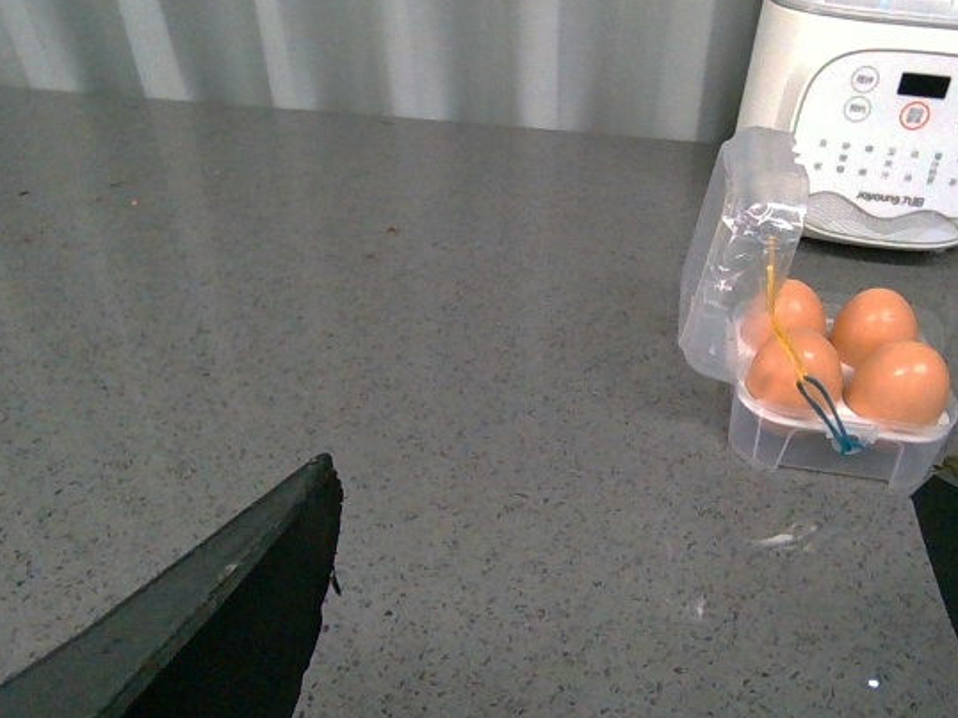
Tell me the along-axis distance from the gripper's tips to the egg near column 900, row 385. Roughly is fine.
0.18 m.

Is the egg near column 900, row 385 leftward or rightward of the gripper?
Right.

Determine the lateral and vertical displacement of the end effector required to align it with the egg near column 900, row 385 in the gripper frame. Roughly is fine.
0.14 m right, 0.10 m down.

